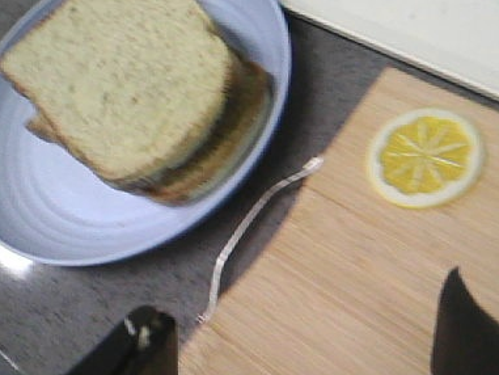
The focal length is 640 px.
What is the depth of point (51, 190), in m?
0.418
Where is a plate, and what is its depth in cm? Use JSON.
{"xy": [32, 194], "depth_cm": 41.9}
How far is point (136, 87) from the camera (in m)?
0.359
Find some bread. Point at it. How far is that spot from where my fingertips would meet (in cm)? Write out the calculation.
Where the fingertips would meet: pixel (304, 349), depth ≈ 11.7 cm
Bread: pixel (127, 72), depth ≈ 36.4 cm
Ahead = object depth - fingertip depth = 36.4 - 11.7 = 24.7 cm
Right of the fingertips ≈ -9.3 cm
Down from the fingertips ≈ -8.8 cm
Distance = sqrt(ahead^2 + right^2 + down^2) = sqrt(24.7^2 + (-9.3)^2 + (-8.8)^2) = 27.8 cm
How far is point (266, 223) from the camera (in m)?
0.361
